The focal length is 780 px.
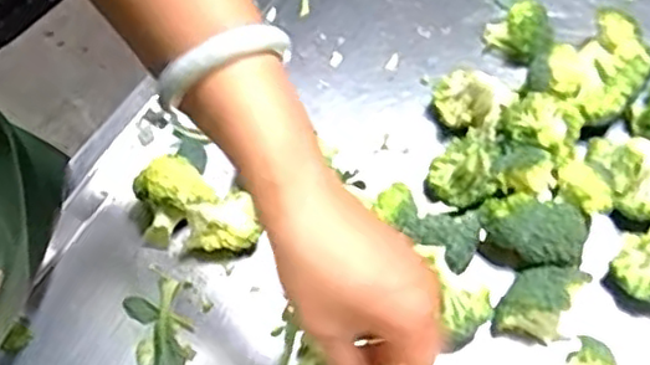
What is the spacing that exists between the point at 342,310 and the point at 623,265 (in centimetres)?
26.4

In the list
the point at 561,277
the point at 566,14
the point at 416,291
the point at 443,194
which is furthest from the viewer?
the point at 566,14

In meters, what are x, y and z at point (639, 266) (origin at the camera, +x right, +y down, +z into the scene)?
(0.214, 0.058, 0.538)

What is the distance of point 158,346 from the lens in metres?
0.534

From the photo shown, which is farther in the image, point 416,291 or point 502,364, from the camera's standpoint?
point 502,364

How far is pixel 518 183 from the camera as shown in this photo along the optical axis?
55.7 centimetres

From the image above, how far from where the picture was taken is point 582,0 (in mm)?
696

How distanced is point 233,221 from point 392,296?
21.3 cm

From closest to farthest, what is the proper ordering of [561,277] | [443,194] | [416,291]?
[416,291] → [561,277] → [443,194]

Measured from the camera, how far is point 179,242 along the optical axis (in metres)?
0.573

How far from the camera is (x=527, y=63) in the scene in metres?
0.651

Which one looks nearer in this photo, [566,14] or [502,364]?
[502,364]

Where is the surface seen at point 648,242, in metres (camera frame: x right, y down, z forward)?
(0.219, 0.042, 0.536)

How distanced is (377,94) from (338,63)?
0.045m

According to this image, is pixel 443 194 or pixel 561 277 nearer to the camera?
pixel 561 277

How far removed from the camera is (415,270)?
38.4 centimetres

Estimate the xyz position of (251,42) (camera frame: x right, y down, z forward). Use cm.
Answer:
(-3.4, -6.5, 37.0)

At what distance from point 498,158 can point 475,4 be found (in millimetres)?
175

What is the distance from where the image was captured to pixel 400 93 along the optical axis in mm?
650

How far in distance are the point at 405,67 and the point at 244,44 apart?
0.317 m

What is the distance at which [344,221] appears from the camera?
0.375 metres

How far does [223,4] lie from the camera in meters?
0.375

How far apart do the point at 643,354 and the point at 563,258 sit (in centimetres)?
8.9
